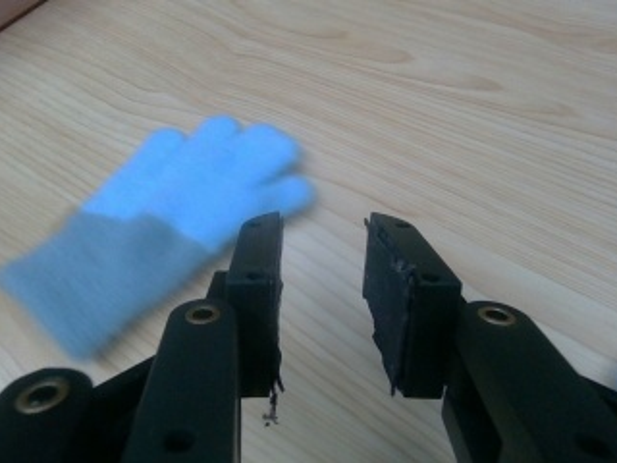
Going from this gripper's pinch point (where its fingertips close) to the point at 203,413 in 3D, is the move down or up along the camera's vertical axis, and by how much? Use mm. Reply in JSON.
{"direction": "down", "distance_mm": 16}

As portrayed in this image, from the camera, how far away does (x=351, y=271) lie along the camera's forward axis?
0.172 m

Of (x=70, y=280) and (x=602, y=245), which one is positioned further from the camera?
(x=602, y=245)

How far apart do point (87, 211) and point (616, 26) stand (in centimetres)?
29.7

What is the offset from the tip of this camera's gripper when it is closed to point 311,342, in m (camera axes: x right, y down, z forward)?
(-0.001, 0.035, 0.045)

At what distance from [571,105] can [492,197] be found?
7.4 centimetres

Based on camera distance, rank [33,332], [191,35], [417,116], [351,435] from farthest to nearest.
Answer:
[191,35] > [417,116] > [33,332] > [351,435]

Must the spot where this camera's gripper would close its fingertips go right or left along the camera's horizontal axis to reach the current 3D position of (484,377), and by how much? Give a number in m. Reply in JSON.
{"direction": "right", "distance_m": 0.023}

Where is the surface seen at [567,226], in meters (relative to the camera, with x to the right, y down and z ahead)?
(0.107, -0.002, 0.179)

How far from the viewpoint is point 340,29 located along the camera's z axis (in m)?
0.254

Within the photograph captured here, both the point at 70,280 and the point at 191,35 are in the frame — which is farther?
the point at 191,35

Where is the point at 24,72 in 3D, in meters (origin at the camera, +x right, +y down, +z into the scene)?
(-0.175, -0.098, 0.246)

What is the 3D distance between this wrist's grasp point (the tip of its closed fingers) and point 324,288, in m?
0.058

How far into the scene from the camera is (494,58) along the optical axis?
0.772 feet

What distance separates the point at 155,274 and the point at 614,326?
17.0 centimetres

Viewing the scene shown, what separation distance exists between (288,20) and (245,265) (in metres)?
0.228

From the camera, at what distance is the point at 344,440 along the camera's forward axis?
0.140 m

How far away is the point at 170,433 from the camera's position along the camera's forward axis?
0.159ft

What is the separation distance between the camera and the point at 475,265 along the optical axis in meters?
0.172

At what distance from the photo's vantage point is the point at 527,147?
20.2 cm

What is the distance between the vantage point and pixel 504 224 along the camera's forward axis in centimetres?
18.1

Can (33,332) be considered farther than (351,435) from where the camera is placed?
Yes

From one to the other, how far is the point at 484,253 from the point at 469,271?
11mm

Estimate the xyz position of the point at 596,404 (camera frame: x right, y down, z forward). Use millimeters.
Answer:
(36, 22, 55)

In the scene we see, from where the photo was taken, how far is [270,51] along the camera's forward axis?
0.246m

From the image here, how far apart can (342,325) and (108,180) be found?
0.125 metres

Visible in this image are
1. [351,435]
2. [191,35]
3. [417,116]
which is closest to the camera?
[351,435]
